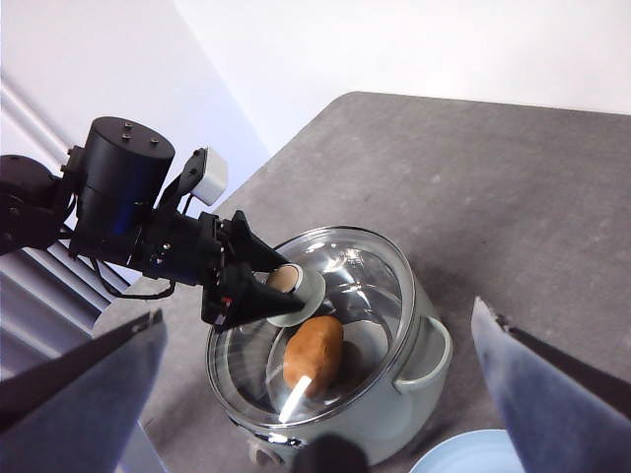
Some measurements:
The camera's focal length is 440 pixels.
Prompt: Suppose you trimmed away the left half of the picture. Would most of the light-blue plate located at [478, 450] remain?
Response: yes

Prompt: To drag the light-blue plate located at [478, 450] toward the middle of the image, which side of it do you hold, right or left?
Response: left

